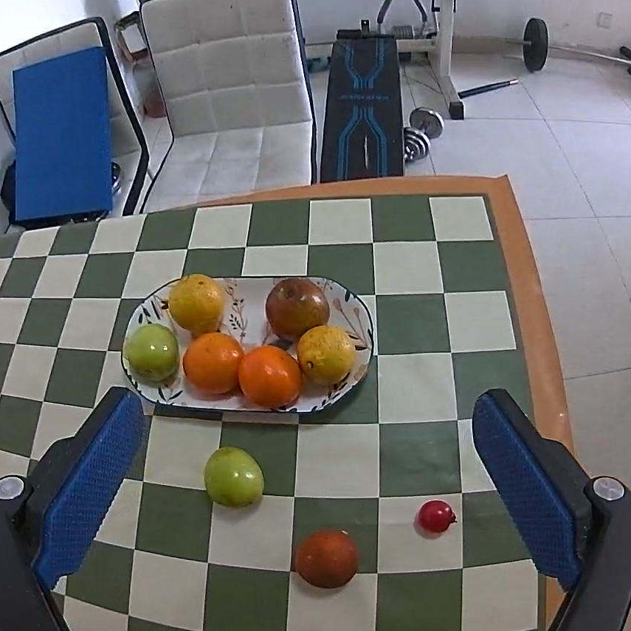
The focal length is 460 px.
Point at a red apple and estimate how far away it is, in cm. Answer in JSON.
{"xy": [299, 307], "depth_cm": 45.2}
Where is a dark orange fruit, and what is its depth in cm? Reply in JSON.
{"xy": [327, 559], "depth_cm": 32.1}
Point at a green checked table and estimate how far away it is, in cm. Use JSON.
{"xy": [412, 239], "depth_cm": 56.1}
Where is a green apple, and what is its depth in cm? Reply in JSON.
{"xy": [233, 477], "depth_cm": 37.5}
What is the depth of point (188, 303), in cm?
47.0
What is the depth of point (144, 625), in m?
0.327
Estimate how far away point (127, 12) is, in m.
1.897
